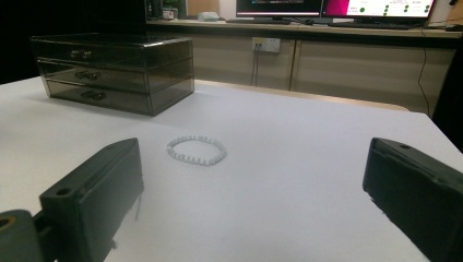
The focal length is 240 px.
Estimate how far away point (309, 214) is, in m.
0.19
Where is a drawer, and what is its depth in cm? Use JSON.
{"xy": [132, 102], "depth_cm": 36.2}
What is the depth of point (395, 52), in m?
1.24
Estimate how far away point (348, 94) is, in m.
1.40
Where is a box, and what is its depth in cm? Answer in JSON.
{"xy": [126, 73], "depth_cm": 34.3}
